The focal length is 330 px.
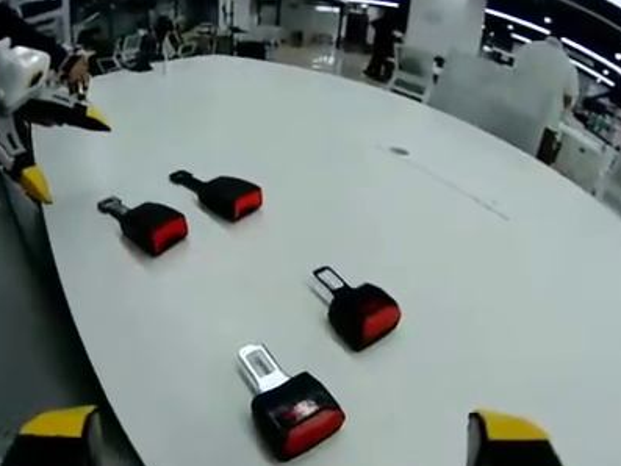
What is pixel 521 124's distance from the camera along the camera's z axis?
0.95 metres

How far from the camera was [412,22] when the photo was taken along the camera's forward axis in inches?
161.13

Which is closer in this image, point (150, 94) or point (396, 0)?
point (150, 94)

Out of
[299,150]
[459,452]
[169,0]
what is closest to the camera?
[459,452]

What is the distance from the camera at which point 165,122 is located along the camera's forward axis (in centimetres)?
65.6

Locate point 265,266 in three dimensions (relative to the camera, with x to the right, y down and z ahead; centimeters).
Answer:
(-4.5, 3.3, 32.3)

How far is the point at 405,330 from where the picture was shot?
0.922 ft

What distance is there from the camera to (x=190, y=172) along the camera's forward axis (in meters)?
0.45

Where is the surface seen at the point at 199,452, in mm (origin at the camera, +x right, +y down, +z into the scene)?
(-69, 143, 172)

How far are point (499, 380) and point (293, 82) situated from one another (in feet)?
3.65

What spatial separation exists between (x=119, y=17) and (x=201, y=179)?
4.93m

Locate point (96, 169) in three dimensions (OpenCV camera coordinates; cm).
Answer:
(-35.1, -11.7, 46.3)

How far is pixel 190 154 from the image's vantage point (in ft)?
1.71

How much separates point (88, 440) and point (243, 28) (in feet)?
18.89

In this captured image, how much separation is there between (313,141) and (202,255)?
14.55 inches

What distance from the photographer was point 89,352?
0.699 ft

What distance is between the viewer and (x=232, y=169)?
483mm

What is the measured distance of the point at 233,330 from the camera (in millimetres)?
258

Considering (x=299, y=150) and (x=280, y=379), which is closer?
(x=280, y=379)

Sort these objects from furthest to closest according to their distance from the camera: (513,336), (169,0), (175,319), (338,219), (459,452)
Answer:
(169,0)
(338,219)
(513,336)
(175,319)
(459,452)

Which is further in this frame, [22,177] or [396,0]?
[396,0]

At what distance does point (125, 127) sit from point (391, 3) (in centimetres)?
506.4

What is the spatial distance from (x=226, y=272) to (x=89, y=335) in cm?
14.2
